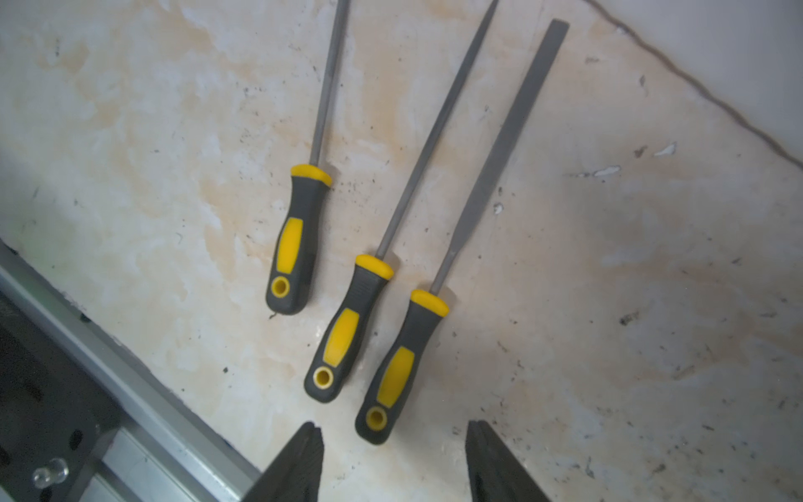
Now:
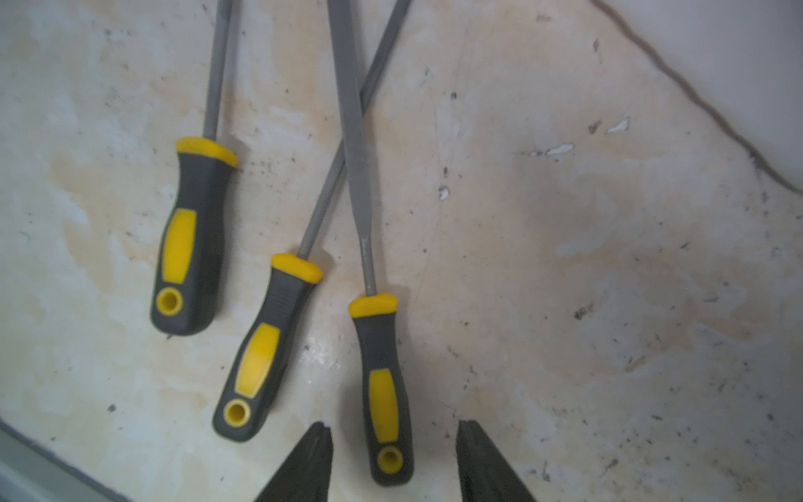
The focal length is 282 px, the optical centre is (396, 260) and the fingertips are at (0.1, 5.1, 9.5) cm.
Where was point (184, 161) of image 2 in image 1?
[295, 182]
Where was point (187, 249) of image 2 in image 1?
[295, 248]
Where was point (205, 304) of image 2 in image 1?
[302, 292]
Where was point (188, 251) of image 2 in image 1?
[295, 249]
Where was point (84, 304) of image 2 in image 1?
[213, 288]
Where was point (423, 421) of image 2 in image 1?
[472, 406]
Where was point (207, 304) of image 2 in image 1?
[303, 292]
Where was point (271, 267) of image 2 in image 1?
[355, 265]
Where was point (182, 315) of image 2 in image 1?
[288, 298]
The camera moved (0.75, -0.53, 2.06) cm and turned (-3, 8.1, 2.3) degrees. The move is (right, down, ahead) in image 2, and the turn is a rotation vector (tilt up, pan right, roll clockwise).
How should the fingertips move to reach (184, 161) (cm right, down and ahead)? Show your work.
Same point in image 1: (295, 182)
Lens distortion: small
Without the rotation = (295, 182) rotated by (3, -8.1, -2.3) degrees = (241, 165)
Disparity in x = 241 - 184 = 57 px
Pixels from centre = 241 - 396 = -155 px
Depth = (focal length × move right - pixels from centre × move ahead) / disparity = (282 × 0.75 - (-155) × 2.06) / 57 = (211.5 - (-319.3)) / 57 = 530.8 / 57 = 9.3 cm
Right of the camera ≈ -7.0 cm
Down from the camera ≈ -3.1 cm
From the fingertips = (right, down, depth) - fingertips = (-7.0, -3.1, 9.3) - (0.1, 5.1, 9.5) = (-7.1, -8.2, -0.2) cm
Between the fingers? no
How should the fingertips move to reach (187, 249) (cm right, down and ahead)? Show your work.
Same point in image 1: (295, 248)
Lens distortion: small
Without the rotation = (295, 248) rotated by (3, -8.1, -2.3) degrees = (246, 237)
Disparity in x = 246 - 187 = 59 px
Pixels from centre = 246 - 396 = -150 px
Depth = (focal length × move right - pixels from centre × move ahead) / disparity = (282 × 0.75 - (-150) × 2.06) / 59 = (211.5 - (-309)) / 59 = 520.5 / 59 = 8.8 cm
Right of the camera = (x - centre x) × depth / focal length = (187 - 396) × 8.8 / 282 = -6.5 cm
Down from the camera = (y - centre y) × depth / focal length = (249 - 260) × 8.8 / 282 = -0.3 cm
From the fingertips = (right, down, depth) - fingertips = (-6.5, -0.3, 8.8) - (0.1, 5.1, 9.5) = (-6.6, -5.4, -0.7) cm
Between the fingers? no
